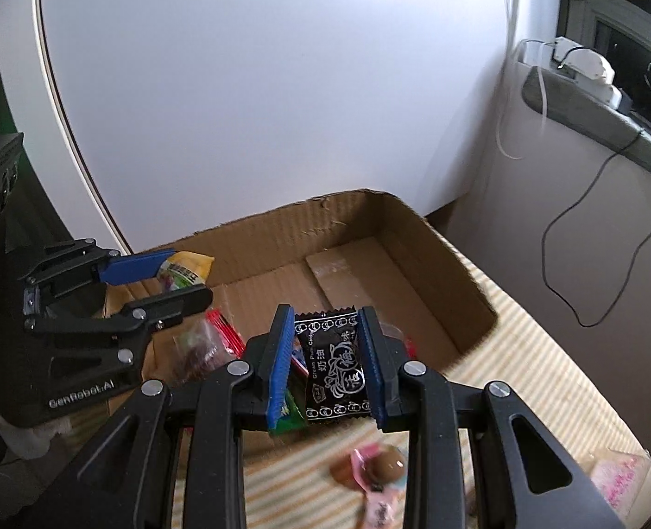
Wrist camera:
pixel x=525, y=296 depth estimate (cm): 49.6
the black candy packet located at x=331, y=364 depth from viewpoint (cm): 11.2
depth at the striped mat located at x=542, y=366 (cm): 19.3
range to pixel x=293, y=174 (cm): 29.2
pixel x=459, y=221/pixel x=544, y=219 farther from lens: pixel x=459, y=221
depth to pixel x=296, y=284 (cm): 25.7
nearer of pixel x=517, y=172 and pixel x=483, y=186: pixel x=517, y=172
real distance the black candy packet located at x=331, y=364 to the striped mat located at x=542, y=366 (cm): 21.9
